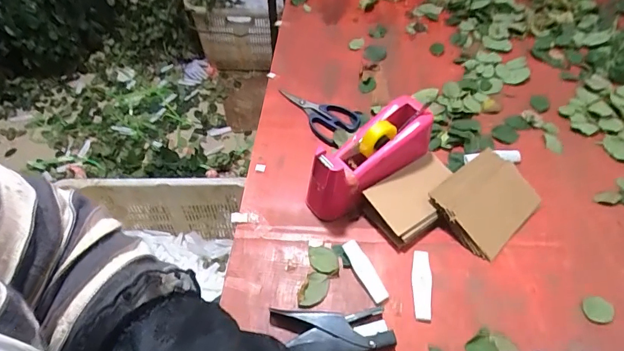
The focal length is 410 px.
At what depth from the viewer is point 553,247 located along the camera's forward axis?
57.6cm

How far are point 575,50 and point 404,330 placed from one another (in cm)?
68.3

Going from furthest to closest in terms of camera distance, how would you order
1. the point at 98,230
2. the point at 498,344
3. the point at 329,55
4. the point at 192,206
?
the point at 192,206, the point at 329,55, the point at 498,344, the point at 98,230

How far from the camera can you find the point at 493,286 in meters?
0.55

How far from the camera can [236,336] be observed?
0.878 feet

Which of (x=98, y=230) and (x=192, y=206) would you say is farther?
(x=192, y=206)

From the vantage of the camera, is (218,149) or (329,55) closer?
(329,55)

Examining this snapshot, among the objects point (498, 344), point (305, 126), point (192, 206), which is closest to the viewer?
point (498, 344)

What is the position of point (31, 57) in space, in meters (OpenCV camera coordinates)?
(-1.138, -0.480, 1.677)

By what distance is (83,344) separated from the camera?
0.25m

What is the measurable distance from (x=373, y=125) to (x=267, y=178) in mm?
187

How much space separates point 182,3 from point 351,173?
1.49m

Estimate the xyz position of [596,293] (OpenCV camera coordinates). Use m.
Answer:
(0.371, 0.153, 0.538)

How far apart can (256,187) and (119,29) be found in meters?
1.75

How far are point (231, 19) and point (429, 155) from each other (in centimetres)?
130.7

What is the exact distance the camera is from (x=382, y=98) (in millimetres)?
770

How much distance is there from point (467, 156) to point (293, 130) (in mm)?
286

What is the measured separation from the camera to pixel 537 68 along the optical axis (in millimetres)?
792

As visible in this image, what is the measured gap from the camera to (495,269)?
1.843ft

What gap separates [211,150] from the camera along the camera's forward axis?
169.8 cm

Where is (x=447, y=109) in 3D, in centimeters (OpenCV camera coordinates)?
(23.9, -11.6, 72.5)

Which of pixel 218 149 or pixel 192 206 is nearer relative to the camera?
pixel 192 206

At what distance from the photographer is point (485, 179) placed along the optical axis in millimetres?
594
